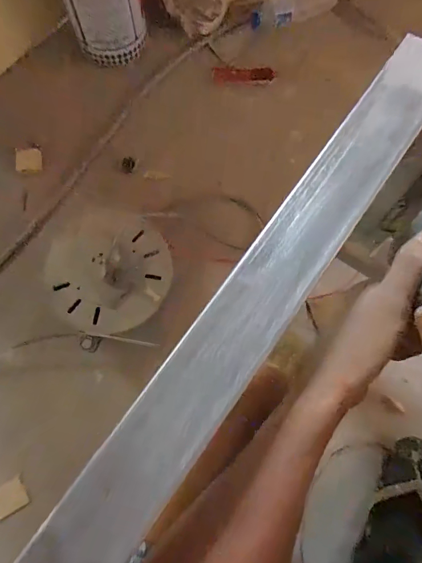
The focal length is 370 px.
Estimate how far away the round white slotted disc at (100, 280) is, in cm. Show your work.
Opposite edges: (43, 273), (173, 273)
Actual size ≈ 23.6 cm
Size in pixels = 173 - 43 = 130 px
Depth = focal length * actual size / size in pixels = 370 * 23.6 / 130 = 67.2 cm
